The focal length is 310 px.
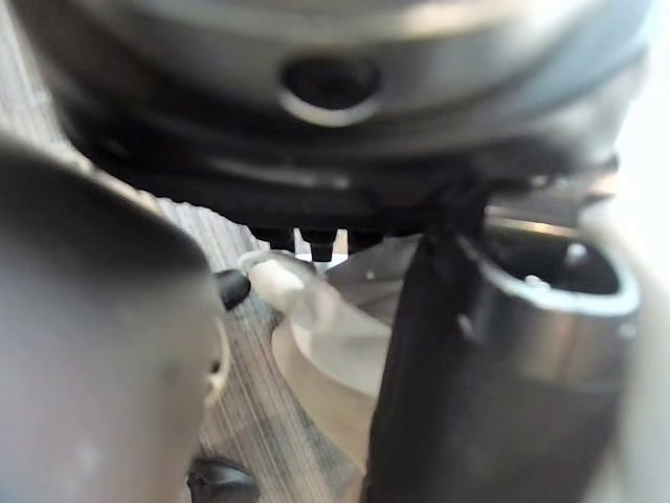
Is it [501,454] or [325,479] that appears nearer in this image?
[501,454]

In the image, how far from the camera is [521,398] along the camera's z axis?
4.6 cm

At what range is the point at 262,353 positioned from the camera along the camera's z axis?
54.4 centimetres

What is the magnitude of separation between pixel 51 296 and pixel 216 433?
604 millimetres

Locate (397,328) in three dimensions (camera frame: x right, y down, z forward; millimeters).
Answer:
(10, 13, 63)

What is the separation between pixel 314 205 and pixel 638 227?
0.226 feet

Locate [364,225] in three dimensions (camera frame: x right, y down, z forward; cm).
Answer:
(0.4, -1.0, 7.6)

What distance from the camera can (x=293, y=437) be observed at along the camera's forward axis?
55.9 centimetres

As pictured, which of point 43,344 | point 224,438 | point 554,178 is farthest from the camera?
point 224,438

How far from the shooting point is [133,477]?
0.04 metres

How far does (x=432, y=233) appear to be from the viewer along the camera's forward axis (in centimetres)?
5.8

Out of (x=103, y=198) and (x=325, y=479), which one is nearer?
(x=103, y=198)

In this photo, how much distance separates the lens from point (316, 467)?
0.57 meters

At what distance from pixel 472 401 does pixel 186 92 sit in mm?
66

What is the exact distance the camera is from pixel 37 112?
46.8 centimetres

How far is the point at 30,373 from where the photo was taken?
0.03 metres

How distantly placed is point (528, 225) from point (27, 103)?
71.6 cm

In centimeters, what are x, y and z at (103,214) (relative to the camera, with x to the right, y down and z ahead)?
(-5.3, -1.1, 6.6)

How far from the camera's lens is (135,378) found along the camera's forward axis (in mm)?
46

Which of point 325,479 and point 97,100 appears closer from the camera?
point 97,100

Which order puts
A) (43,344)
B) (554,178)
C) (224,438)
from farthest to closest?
1. (224,438)
2. (554,178)
3. (43,344)

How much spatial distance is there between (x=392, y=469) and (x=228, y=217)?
69 millimetres
